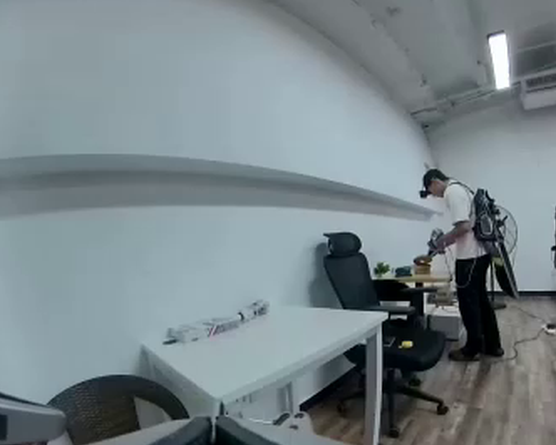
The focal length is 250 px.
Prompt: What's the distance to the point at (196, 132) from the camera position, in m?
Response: That's 1.085 m.

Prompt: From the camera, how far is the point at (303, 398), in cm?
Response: 139.8 cm or so.

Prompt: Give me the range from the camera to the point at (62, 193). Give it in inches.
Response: About 30.0 in.

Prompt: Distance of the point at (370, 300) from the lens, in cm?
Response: Around 169.3 cm.

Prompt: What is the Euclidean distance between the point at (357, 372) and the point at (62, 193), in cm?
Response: approx 227.2 cm

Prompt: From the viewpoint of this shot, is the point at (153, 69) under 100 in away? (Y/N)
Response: Y

